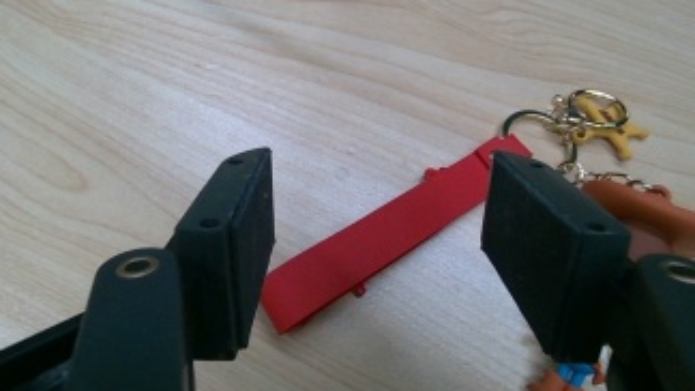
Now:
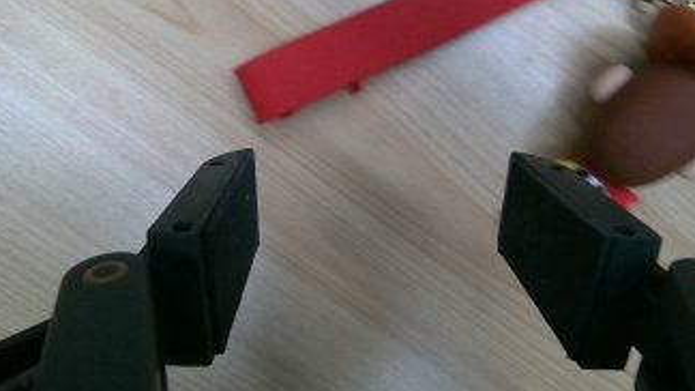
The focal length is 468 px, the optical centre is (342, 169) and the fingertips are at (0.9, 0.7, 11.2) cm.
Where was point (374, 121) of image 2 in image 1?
[379, 321]
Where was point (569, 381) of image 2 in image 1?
out of view
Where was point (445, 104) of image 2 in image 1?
[441, 294]
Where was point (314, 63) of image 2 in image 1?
[322, 270]
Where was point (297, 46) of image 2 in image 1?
[305, 256]
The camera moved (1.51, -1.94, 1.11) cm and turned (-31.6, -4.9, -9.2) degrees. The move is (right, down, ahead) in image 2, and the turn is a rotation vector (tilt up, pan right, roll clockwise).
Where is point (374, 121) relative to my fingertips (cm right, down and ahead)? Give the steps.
Match in image 1: (379, 321)
Lens distortion: small
Without the rotation = (379, 321) rotated by (31.6, 4.9, 9.2) degrees = (416, 64)
Shift in y = 64 - 121 = -57 px
Pixels from centre = 64 - 169 = -105 px
Depth = (focal length * move down - pixels from centre * move ahead) / shift = (468 * (-1.94) - (-105) * 1.11) / (-57) = (-907.92 - (-116.55)) / (-57) = -791.37 / (-57) = 13.9 cm
Right of the camera = (x - centre x) * depth / focal length = (374 - 342) * 13.9 / 468 = 1.0 cm
Down from the camera = (y - centre y) * depth / focal length = (121 - 169) * 13.9 / 468 = -1.4 cm
Offset = (right, down, depth) - fingertips = (1.0, -1.4, 13.9) - (0.9, 0.7, 11.2) = (0.1, -2.1, 2.7) cm
Between the fingers? no
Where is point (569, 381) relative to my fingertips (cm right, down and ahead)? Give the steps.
Match in image 1: out of view, so can't triangulate
Depth by eye ~ 14.4 cm
Right of the camera = (x - centre x) * depth / focal length = (569 - 342) * 14.4 / 468 = 7.0 cm
Down from the camera = (y - centre y) * depth / focal length = (381 - 169) * 14.4 / 468 = 6.5 cm
Offset = (right, down, depth) - fingertips = (7.0, 6.5, 14.4) - (0.9, 0.7, 11.2) = (6.1, 5.8, 3.2) cm
Between the fingers? no
